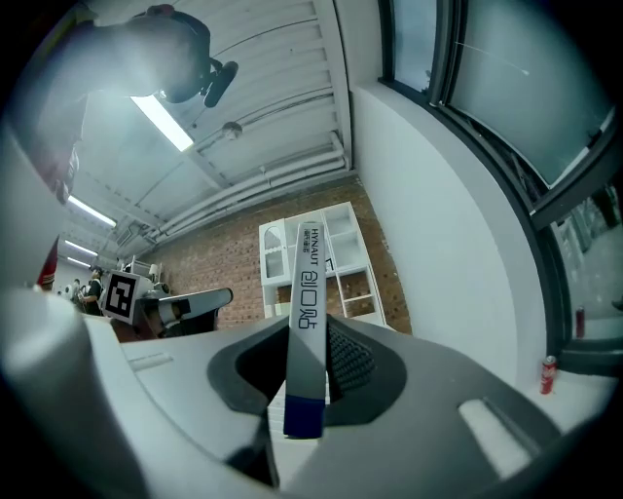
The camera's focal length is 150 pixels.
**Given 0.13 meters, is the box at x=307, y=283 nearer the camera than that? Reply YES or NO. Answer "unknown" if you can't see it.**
YES

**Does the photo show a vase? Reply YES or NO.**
NO

